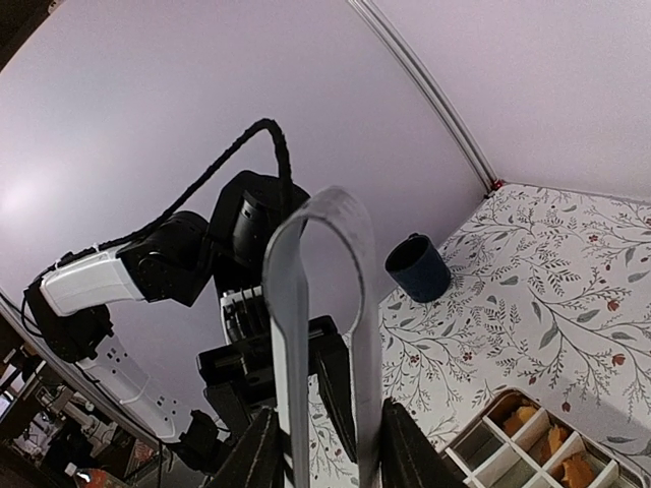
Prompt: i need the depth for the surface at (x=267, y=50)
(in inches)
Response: It's 23.2in away.

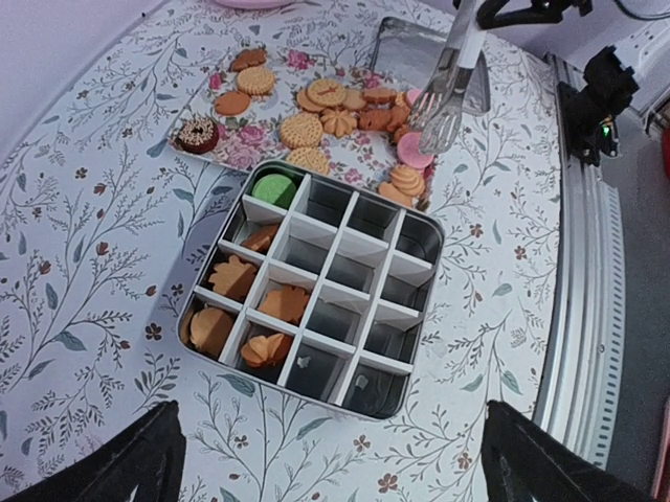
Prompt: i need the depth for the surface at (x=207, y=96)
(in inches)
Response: It's 15.5in away.

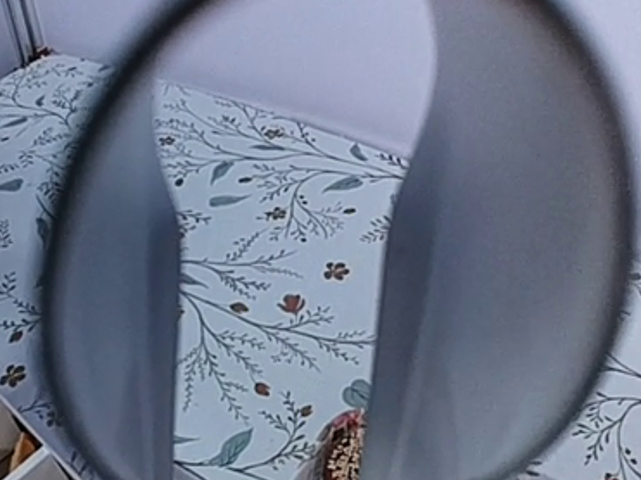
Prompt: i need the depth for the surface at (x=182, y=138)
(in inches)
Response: It's 19.7in away.

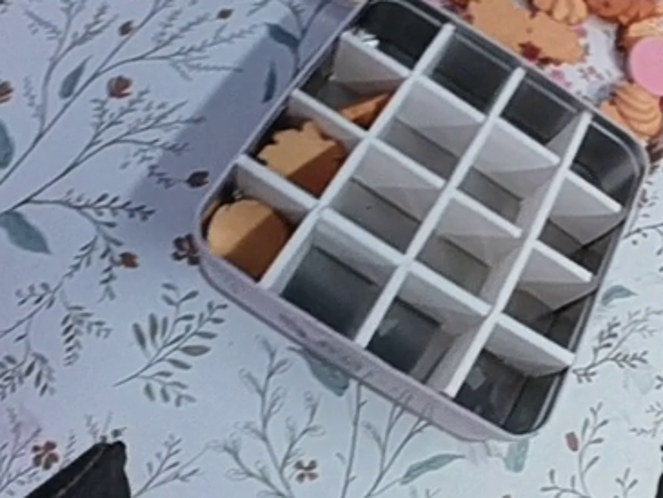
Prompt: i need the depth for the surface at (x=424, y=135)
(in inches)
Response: It's 13.5in away.

